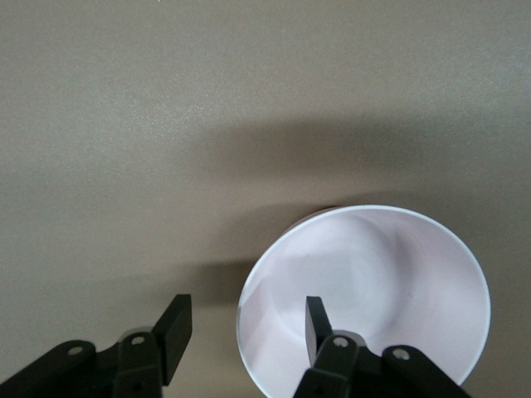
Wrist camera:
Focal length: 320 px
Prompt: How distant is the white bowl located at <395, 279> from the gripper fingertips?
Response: 3 inches

